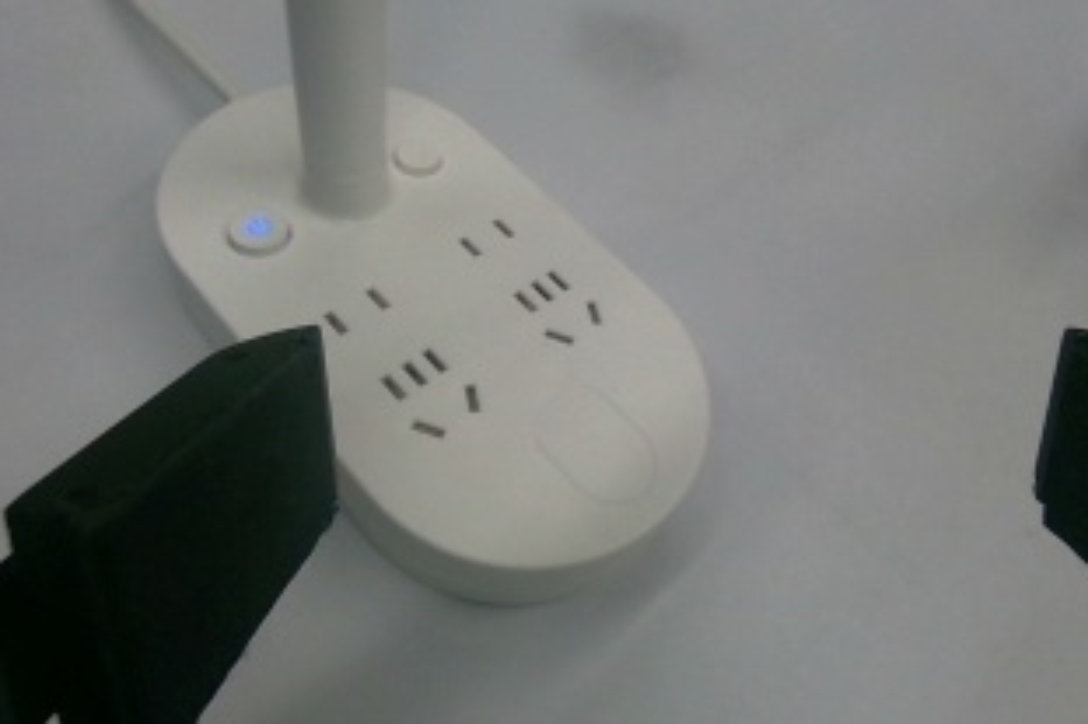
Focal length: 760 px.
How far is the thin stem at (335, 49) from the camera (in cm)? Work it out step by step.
Real size ~ 2.1 cm
Edges: (293, 51), (384, 48)
Size in pixels = sqrt((384 - 293)**2 + (51 - 48)**2) = 91 px
Depth = focal length * real size / size in pixels = 760 * 2.1 / 91 = 17.5 cm
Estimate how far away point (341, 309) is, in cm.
19.6
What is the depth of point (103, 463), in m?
0.062
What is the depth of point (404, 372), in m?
0.190
